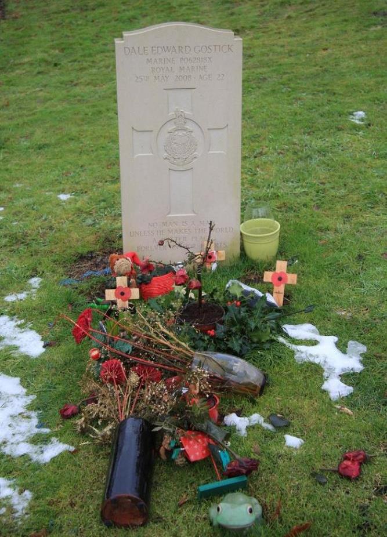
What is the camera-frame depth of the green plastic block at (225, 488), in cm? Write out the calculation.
Edges: (197, 493), (247, 479)
Actual size across the line of sight ≈ 24.4 cm
Apparent size = sqrt((247 - 197)^2 + (493 - 479)^2) = 52 px
Focal length ≈ 560 px
Distance from the camera = focal length * actual size / apparent size = 560 * 24.4 / 52 = 262.8 cm
